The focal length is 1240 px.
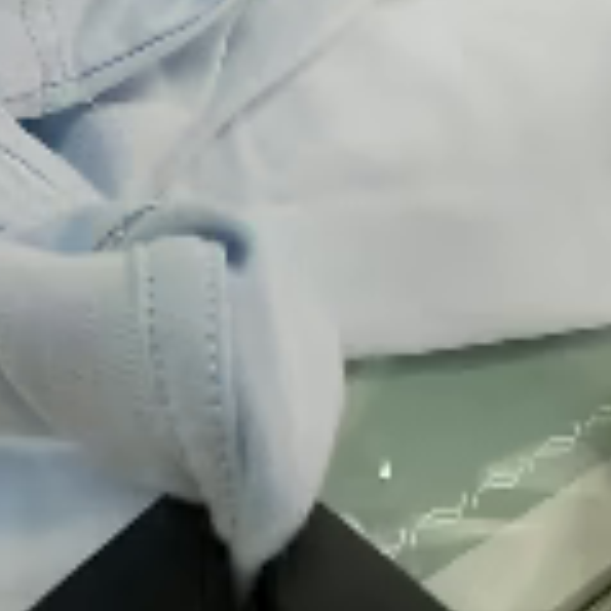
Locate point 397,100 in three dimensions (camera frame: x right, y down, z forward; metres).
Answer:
(0.029, -0.064, 0.386)

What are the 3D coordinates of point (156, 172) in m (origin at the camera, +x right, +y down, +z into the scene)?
(-0.039, -0.035, 0.324)

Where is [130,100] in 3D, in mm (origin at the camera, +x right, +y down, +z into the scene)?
(-45, -53, 319)

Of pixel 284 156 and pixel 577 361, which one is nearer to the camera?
pixel 284 156

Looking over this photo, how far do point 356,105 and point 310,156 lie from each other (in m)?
0.024

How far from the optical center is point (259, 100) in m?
0.350

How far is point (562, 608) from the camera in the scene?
481 millimetres

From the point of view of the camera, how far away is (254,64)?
1.136 ft

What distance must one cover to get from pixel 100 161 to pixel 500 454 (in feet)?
0.669

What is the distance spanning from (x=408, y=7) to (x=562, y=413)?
0.564 ft

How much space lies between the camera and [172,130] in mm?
327

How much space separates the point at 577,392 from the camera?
0.479 metres

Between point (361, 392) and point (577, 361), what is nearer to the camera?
point (361, 392)

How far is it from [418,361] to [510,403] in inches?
2.21

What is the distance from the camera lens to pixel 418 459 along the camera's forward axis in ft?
1.360

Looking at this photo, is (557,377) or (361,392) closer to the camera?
(361,392)

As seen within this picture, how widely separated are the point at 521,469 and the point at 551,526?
0.033m

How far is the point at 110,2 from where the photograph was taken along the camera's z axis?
308 millimetres

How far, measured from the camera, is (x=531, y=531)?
1.523ft

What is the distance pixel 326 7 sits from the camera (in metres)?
0.363
